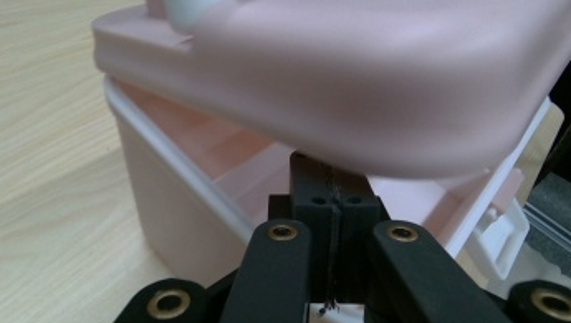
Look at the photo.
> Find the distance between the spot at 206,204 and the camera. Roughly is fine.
5 in or so.
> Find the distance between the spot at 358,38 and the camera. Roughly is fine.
3 in or so.
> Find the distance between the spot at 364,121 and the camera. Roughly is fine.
3 in or so.
